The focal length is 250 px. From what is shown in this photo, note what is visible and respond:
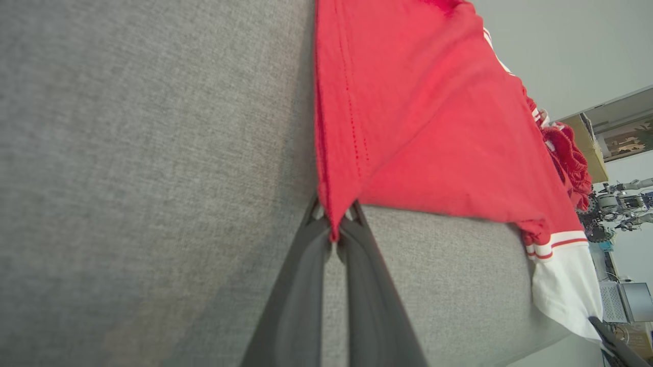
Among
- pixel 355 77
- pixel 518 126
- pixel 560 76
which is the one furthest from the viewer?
pixel 560 76

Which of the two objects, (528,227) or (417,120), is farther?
(528,227)

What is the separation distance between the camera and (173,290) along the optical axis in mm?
74

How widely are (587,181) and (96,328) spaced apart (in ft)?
1.87

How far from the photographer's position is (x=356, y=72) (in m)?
0.14

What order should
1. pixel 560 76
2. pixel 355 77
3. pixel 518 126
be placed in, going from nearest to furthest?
pixel 355 77 < pixel 518 126 < pixel 560 76

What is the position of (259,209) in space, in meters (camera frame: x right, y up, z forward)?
(-0.025, -0.012, 0.093)

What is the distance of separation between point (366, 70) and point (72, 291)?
0.15m

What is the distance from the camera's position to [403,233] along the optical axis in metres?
0.14

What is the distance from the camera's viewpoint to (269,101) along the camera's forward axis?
103 millimetres

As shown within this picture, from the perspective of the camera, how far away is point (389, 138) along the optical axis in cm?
13.9

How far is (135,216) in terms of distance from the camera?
0.07 meters

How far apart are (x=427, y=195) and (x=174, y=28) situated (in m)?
0.15

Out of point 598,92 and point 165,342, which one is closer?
point 165,342

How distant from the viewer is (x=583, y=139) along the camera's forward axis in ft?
2.96

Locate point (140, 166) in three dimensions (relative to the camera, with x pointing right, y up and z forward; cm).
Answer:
(-5.6, 0.3, 7.3)

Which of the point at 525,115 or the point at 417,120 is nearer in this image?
the point at 417,120

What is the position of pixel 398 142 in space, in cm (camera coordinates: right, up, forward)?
(4.1, 1.9, 14.2)

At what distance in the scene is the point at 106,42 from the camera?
7.3 centimetres

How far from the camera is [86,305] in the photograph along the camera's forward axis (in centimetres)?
6.2

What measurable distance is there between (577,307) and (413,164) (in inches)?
9.37

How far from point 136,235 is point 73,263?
1.5cm

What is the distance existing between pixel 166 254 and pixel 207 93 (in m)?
0.06
